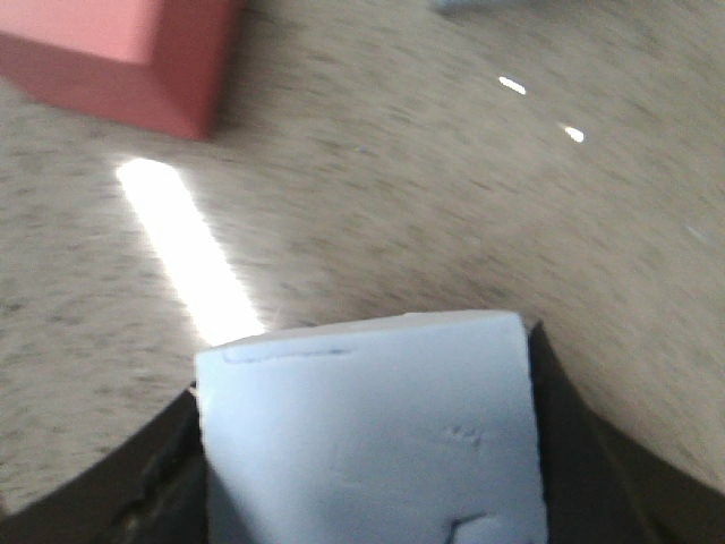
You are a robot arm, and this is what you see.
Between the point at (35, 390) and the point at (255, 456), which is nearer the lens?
the point at (255, 456)

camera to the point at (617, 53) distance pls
around 20.0cm

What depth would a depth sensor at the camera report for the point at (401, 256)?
around 18.8cm

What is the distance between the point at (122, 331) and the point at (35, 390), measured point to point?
around 3.2cm

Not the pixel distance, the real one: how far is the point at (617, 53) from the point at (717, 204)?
around 6.3cm

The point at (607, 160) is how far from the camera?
around 19.5cm

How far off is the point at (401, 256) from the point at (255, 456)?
around 10.0cm

